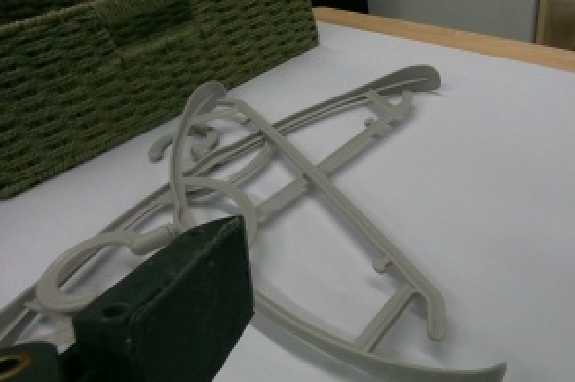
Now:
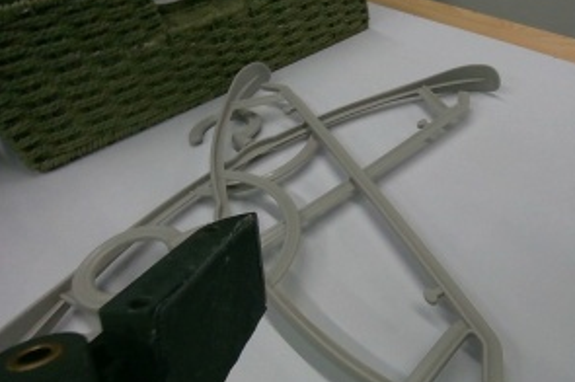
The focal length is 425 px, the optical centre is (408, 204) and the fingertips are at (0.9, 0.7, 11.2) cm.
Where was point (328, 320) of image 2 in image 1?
[286, 299]
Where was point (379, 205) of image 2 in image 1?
[332, 196]
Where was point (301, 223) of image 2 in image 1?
[258, 218]
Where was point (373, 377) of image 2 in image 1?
[327, 337]
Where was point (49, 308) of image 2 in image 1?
[14, 317]
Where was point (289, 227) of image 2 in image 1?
[247, 223]
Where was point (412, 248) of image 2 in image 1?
[362, 228]
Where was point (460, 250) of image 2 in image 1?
[407, 226]
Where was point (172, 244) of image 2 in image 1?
[137, 247]
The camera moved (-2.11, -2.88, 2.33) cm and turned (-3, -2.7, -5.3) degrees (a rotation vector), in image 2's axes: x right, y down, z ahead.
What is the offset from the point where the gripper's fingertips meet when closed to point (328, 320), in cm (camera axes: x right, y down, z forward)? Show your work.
In image 1: (286, 299)
Lens distortion: small
Corrected for the turn = (286, 299) rotated by (3, 2.7, 5.3) degrees = (301, 264)
Shift in y = 264 − 320 = -56 px
Pixels from centre = 264 − 204 = 60 px
Depth = (focal length × move down − pixels from centre × move ahead) ÷ shift = (425 × (-2.88) − 60 × 2.33) ÷ (-56) = (-1224 − 139.8) ÷ (-56) = -1363.8 ÷ (-56) = 24.4 cm
Right of the camera = (x − centre x) × depth ÷ focal length = (328 − 408) × 24.4 ÷ 425 = -4.6 cm
Down from the camera = (y − centre y) × depth ÷ focal length = (320 − 204) × 24.4 ÷ 425 = 6.7 cm
Offset = (right, down, depth) − fingertips = (-4.6, 6.7, 24.4) − (0.9, 0.7, 11.2) = (-5.5, 6.0, 13.2) cm
If I closed now, would that point be between the fingertips? no
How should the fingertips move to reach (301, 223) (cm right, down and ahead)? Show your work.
In image 1: (258, 218)
Lens distortion: small
Corrected for the turn = (258, 218) rotated by (3, 2.7, 5.3) degrees = (280, 183)
Shift in y = 183 − 223 = -40 px
Pixels from centre = 183 − 204 = -21 px
Depth = (focal length × move down − pixels from centre × move ahead) ÷ shift = (425 × (-2.88) − (-21) × 2.33) ÷ (-40) = (-1224 − (-48.93)) ÷ (-40) = -1175.07 ÷ (-40) = 29.4 cm
Right of the camera = (x − centre x) × depth ÷ focal length = (301 − 408) × 29.4 ÷ 425 = -7.4 cm
Down from the camera = (y − centre y) × depth ÷ focal length = (223 − 204) × 29.4 ÷ 425 = 1.3 cm
Offset = (right, down, depth) − fingertips = (-7.4, 1.3, 29.4) − (0.9, 0.7, 11.2) = (-8.3, 0.6, 18.2) cm
If I closed now, would that point be between the fingertips? no
